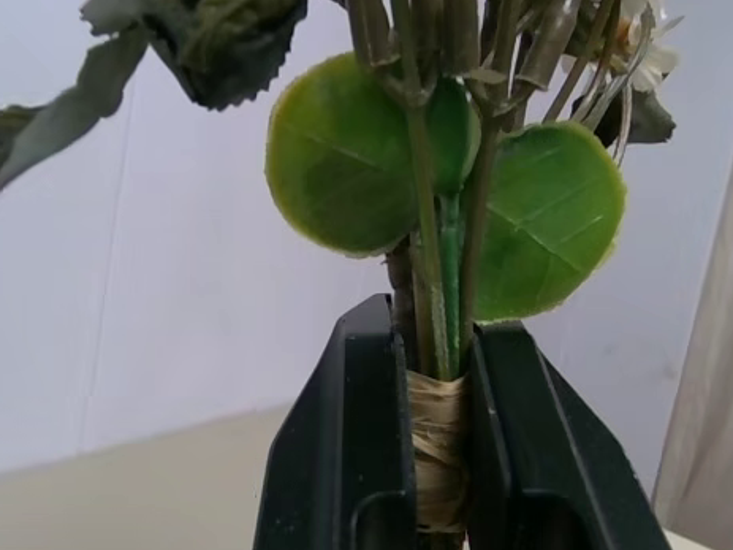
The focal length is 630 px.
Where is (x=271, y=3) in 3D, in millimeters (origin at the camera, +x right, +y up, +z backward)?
(-13, 38, -87)

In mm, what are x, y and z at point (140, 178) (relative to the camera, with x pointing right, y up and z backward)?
(-202, 86, -553)

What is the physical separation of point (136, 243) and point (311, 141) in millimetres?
526

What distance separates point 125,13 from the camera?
88 millimetres

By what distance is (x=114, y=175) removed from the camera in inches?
20.96

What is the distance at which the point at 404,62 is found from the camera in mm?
74

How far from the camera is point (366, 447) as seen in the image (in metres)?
0.063

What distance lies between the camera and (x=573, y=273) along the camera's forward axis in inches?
3.33

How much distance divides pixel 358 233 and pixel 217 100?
3.1 cm

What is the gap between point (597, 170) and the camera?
0.274ft

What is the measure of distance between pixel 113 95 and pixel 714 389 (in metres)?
1.093

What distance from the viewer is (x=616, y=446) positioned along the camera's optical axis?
6.7 cm

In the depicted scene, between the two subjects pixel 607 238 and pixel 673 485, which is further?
pixel 673 485

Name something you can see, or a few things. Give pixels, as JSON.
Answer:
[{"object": "raffia tie", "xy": [439, 438]}]

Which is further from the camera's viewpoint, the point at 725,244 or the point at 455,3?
the point at 725,244

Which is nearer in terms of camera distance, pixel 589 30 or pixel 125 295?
pixel 589 30

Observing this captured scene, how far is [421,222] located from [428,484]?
0.105 feet

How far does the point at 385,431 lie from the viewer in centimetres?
6.4
